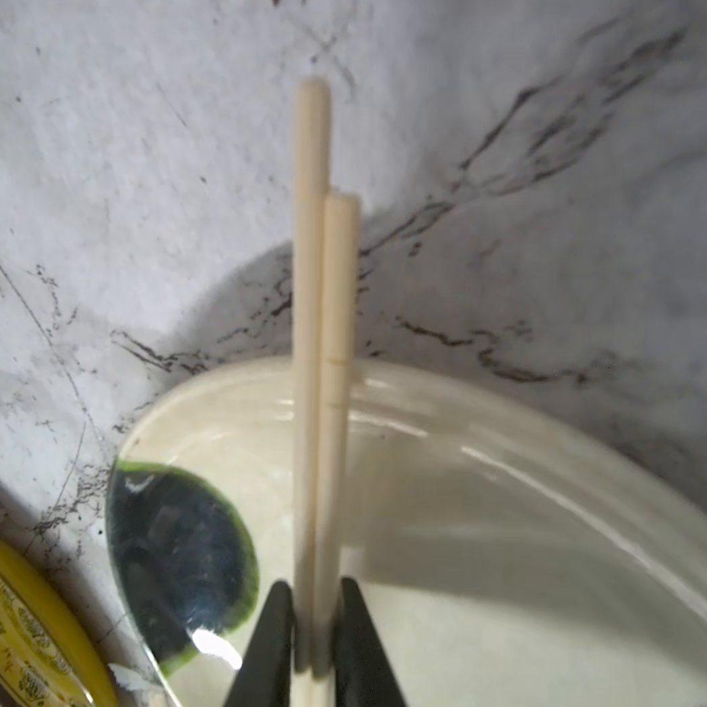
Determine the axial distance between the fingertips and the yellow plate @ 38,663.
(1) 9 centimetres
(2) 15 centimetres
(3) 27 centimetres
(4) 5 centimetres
1
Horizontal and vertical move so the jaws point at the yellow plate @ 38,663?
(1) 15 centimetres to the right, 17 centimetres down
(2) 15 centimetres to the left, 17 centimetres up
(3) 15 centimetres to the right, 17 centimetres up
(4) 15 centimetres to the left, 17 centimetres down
4
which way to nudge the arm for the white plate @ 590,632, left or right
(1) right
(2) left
1
